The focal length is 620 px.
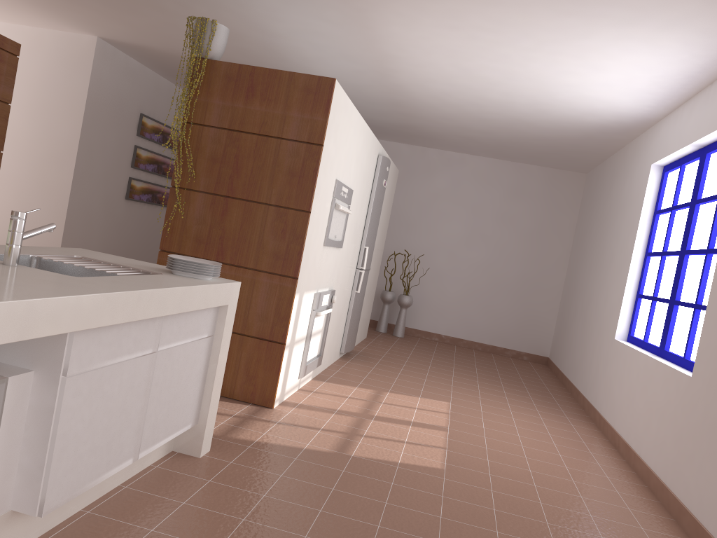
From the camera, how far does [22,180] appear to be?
5.90 metres

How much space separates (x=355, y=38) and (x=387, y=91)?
134 cm

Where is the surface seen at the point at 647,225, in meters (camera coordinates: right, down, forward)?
(2.32, -0.35, 4.98)

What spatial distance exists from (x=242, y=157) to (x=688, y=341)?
9.53ft

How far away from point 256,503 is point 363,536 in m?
0.44

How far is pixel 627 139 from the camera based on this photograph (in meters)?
5.75

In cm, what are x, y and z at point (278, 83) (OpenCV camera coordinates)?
(-48, -111, 370)

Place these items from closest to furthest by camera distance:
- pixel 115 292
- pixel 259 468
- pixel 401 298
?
pixel 115 292
pixel 259 468
pixel 401 298

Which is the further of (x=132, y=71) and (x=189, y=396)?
(x=132, y=71)

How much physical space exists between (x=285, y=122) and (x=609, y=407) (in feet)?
10.7

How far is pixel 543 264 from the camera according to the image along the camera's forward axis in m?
8.01

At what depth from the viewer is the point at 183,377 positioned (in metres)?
2.51

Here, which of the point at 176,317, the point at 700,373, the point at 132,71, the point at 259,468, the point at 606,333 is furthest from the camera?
the point at 132,71

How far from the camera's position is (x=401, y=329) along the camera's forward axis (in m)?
7.92

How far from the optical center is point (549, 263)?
801 centimetres

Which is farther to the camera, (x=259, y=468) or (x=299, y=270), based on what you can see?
(x=299, y=270)

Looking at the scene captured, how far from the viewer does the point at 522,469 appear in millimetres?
3497

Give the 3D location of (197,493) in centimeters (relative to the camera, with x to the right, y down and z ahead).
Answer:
(-63, 87, 242)

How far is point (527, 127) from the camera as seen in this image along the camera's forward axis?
6.07 m

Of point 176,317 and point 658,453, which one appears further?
point 658,453

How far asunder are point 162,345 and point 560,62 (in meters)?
3.20

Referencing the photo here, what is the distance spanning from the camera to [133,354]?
207 cm

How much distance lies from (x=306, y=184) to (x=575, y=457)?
7.92 ft
